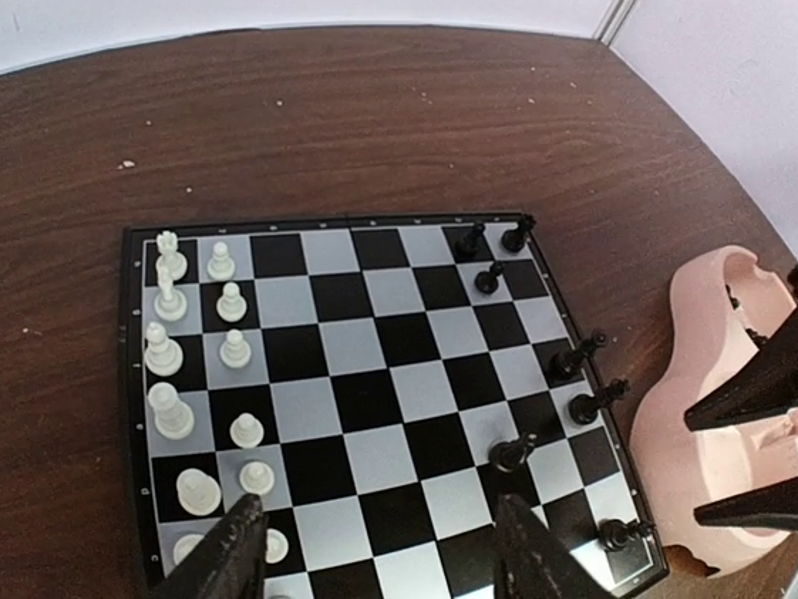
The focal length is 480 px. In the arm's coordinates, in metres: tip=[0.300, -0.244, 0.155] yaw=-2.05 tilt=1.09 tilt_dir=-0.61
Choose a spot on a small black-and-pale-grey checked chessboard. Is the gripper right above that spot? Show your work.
Small black-and-pale-grey checked chessboard: pixel (384, 379)
Going straight down, the gripper lands at: (316, 551)
Offset right in the picture ≈ 0.031 m
Offset up in the picture ≈ 0.092 m
Picture right, in the arm's axes = (cos(yaw), sin(yaw)) = (cos(-2.05), sin(-2.05)) = (-0.461, -0.887)
Picture up, in the arm's axes = (-sin(yaw), cos(yaw)) = (0.887, -0.461)
Move = offset right * picture right + offset up * picture up = 0.031 * (-0.461, -0.887) + 0.092 * (0.887, -0.461) = (0.067, -0.070) m
Target = tip + move = (0.300, -0.244) + (0.067, -0.070) = (0.367, -0.314) m
Length of the move = sqrt(0.067^2 + (-0.070)^2) = 0.097 m
Lined up (within 0.02 m)? 0.097 >= 0.02, so no
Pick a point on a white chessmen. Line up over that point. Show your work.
White chessmen: pixel (162, 356)
Going straight down, the gripper lands at: (316, 551)
Offset right in the picture ≈ -0.083 m
Offset up in the picture ≈ 0.081 m
Picture right, in the arm's axes = (cos(yaw), sin(yaw)) = (cos(-2.05), sin(-2.05)) = (-0.461, -0.887)
Picture up, in the arm's axes = (-sin(yaw), cos(yaw)) = (0.887, -0.461)
Move = offset right * picture right + offset up * picture up = -0.083 * (-0.461, -0.887) + 0.081 * (0.887, -0.461) = (0.110, 0.036) m
Target = tip + move = (0.300, -0.244) + (0.110, 0.036) = (0.410, -0.208) m
Length of the move = sqrt(0.110^2 + 0.036^2) = 0.116 m
Lined up before the move (within 0.02 m)? 0.116 >= 0.02, so no
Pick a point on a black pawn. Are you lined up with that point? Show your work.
Black pawn: pixel (583, 406)
Going straight down, the gripper lands at: (316, 551)
Offset right in the picture ≈ 0.151 m
Offset up in the picture ≈ 0.078 m
Picture right, in the arm's axes = (cos(yaw), sin(yaw)) = (cos(-2.05), sin(-2.05)) = (-0.461, -0.887)
Picture up, in the arm's axes = (-sin(yaw), cos(yaw)) = (0.887, -0.461)
Move = offset right * picture right + offset up * picture up = 0.151 * (-0.461, -0.887) + 0.078 * (0.887, -0.461) = (0.000, -0.170) m
Target = tip + move = (0.300, -0.244) + (0.000, -0.170) = (0.300, -0.414) m
Length of the move = sqrt(0.000^2 + (-0.170)^2) = 0.170 m
Lined up (within 0.02 m)? 0.170 >= 0.02, so no
